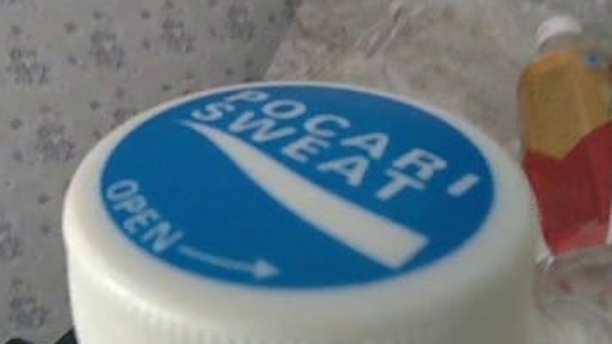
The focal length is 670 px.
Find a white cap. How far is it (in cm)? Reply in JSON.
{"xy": [299, 257], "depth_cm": 5.5}
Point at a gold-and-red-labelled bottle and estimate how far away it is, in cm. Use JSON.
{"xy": [587, 165], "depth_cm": 36.8}
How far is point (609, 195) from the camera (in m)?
0.35
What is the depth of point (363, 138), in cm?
7.1
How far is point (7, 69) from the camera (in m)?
0.68
